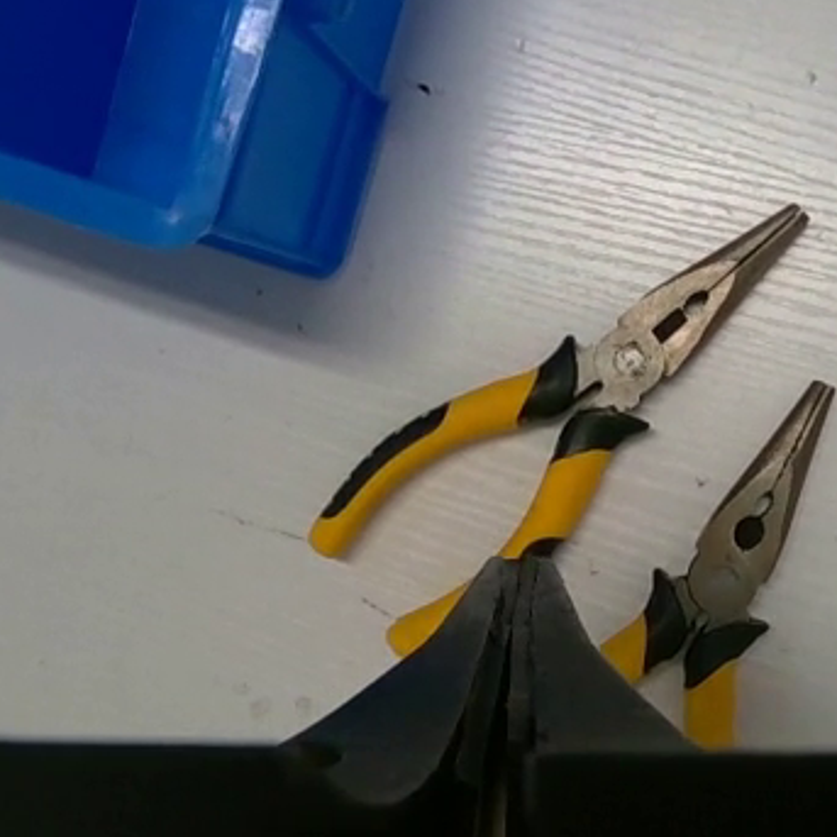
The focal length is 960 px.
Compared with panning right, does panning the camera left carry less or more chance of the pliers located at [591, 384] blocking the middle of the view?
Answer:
Less.
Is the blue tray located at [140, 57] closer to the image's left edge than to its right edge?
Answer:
Yes.
